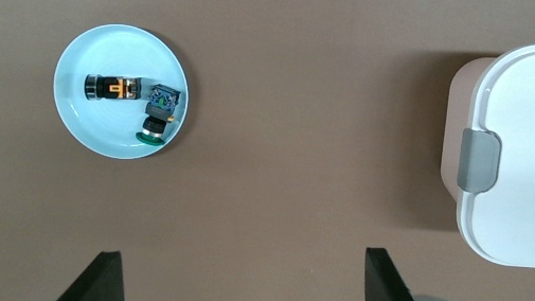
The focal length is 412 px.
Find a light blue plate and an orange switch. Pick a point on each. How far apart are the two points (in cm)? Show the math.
Light blue plate: at (100, 129), depth ≈ 57.9 cm
Orange switch: at (115, 87), depth ≈ 53.0 cm
Offset in the image plane ≈ 7.1 cm
Depth offset = 57.9 - 53.0 = 4.9 cm
Distance = √(offset in the image plane² + depth offset²) = √(7.1² + 4.9²) = 8.6 cm
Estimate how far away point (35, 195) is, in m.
0.61
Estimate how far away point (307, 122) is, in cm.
56.8
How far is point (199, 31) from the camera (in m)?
0.55
